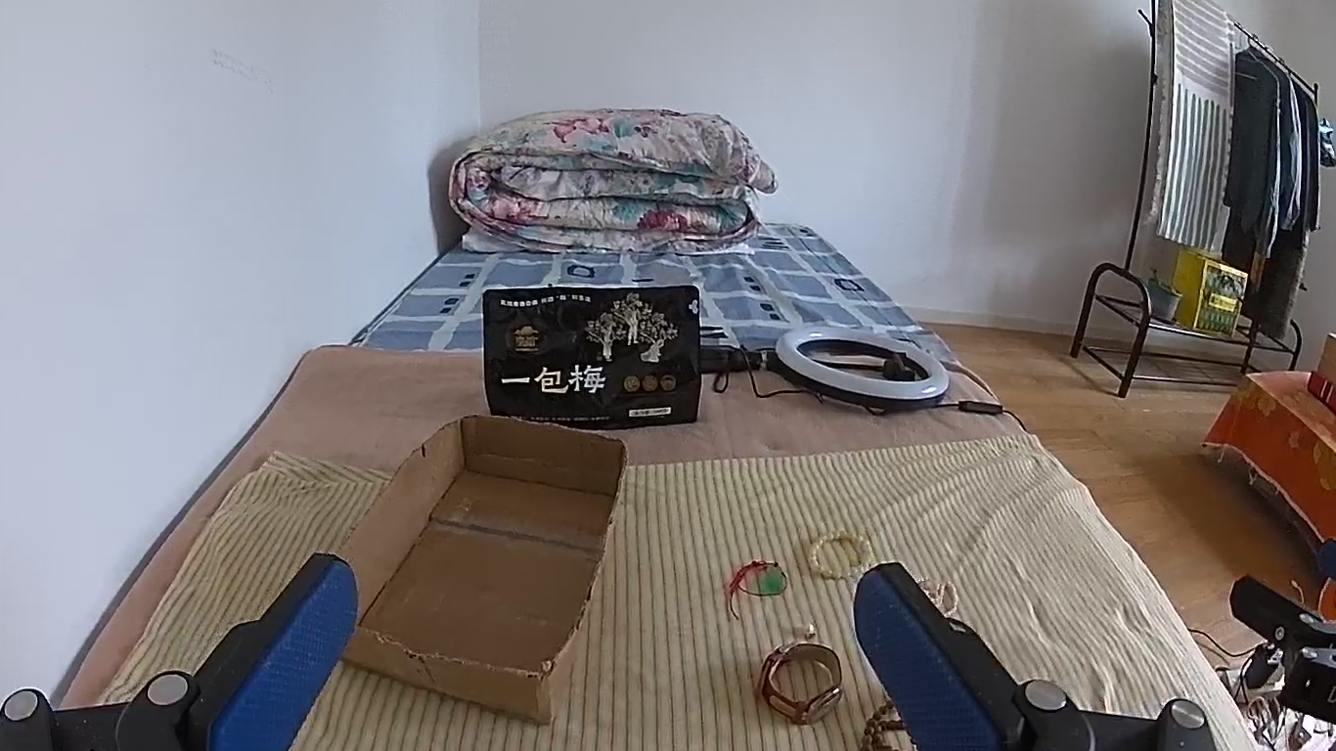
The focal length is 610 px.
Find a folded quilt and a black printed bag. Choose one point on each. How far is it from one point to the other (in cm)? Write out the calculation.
Folded quilt: at (608, 182), depth ≈ 131.7 cm
Black printed bag: at (594, 358), depth ≈ 65.2 cm
Difference across the image ≈ 44.1 cm
Depth difference = 131.7 − 65.2 = 66.5 cm
Total distance = √(difference across the image² + depth difference²) = √(44.1² + 66.5²) = 79.8 cm
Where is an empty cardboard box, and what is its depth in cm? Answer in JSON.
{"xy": [491, 558], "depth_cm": 47.0}
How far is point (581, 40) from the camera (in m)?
1.569
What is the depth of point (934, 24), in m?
1.456
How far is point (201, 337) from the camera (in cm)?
54.7
